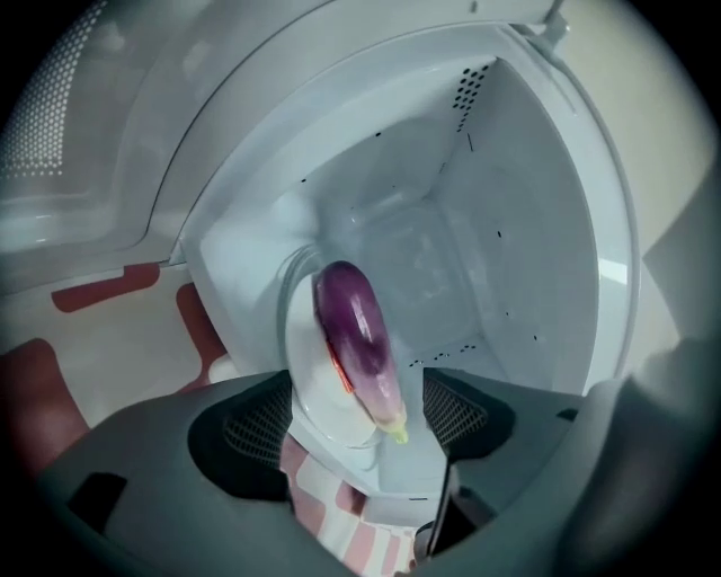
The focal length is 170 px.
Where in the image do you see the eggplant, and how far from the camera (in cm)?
(357, 333), 11.1 cm

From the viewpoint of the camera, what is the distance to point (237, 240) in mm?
104

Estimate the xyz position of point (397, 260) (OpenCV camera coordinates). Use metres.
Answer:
(0.065, -0.047, 0.298)

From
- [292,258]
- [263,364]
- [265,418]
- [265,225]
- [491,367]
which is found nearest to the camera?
[265,418]

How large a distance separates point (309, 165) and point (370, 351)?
0.379 ft

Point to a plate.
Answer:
(310,382)

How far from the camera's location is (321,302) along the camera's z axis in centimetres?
10.8

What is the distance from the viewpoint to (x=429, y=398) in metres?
0.075

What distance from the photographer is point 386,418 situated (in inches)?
5.01

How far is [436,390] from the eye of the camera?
2.67 inches

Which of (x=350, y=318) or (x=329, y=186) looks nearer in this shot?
(x=350, y=318)

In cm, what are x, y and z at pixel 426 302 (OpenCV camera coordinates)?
(12.1, 2.8, 30.3)

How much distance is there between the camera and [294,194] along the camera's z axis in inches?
4.92

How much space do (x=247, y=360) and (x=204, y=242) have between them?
0.080 m

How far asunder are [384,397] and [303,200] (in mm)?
182

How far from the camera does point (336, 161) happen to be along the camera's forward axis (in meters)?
0.106

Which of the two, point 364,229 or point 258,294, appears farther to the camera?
point 364,229

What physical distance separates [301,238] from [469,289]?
0.280m

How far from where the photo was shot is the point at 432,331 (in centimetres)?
31.3
